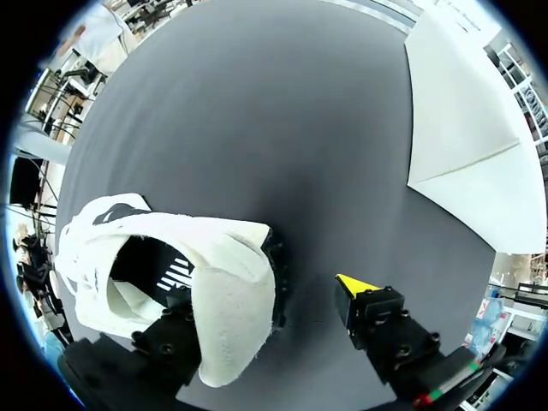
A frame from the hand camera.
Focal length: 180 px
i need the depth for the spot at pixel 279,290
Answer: Roughly 15.1 centimetres.
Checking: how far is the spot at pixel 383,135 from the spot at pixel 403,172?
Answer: Roughly 4.6 centimetres.
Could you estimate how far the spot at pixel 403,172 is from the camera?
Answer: Roughly 16.3 centimetres.
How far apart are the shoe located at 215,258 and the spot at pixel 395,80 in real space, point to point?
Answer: Roughly 30.3 centimetres.
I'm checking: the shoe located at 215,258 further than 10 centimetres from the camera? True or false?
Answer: False.
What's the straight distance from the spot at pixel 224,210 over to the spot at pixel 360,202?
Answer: Roughly 12.6 centimetres.
